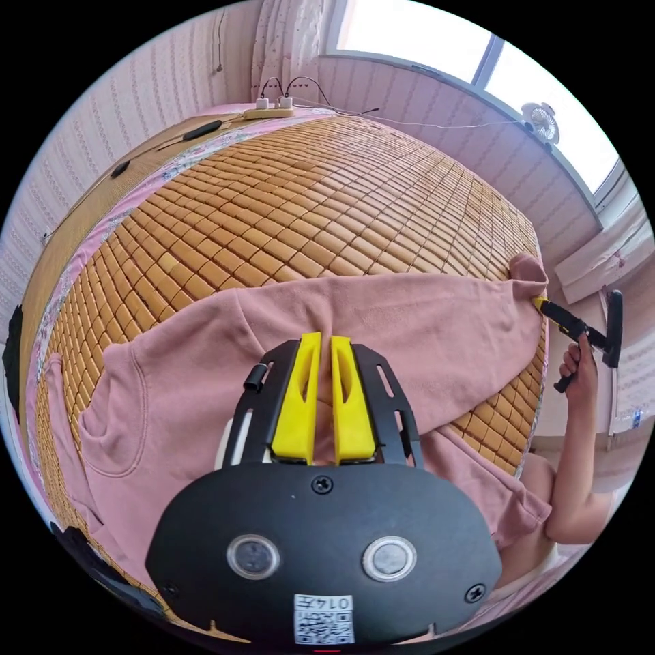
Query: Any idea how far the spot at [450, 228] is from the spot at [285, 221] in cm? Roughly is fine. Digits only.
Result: 29
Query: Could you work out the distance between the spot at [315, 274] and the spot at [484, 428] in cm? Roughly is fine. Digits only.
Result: 29
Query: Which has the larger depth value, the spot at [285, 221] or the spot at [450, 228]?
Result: spot at [450, 228]
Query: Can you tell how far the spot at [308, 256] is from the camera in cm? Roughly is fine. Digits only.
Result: 23
